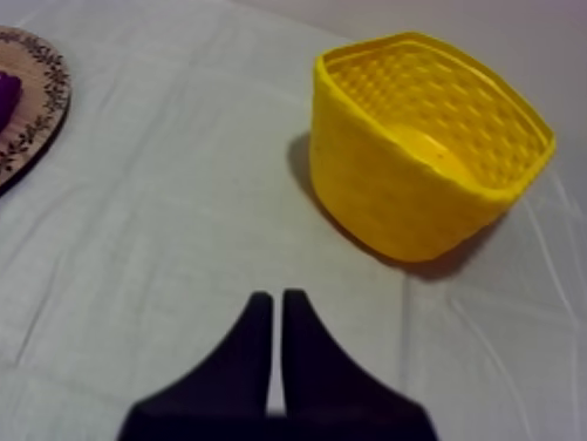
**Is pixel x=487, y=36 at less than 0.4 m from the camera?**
no

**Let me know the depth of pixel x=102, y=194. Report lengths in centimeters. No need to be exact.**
31 cm

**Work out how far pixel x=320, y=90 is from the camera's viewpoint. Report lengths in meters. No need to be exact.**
0.31 m

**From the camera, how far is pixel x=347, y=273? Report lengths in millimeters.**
328 mm

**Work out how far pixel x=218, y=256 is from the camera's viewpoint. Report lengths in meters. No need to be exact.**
0.31 m

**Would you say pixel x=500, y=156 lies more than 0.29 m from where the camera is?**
yes

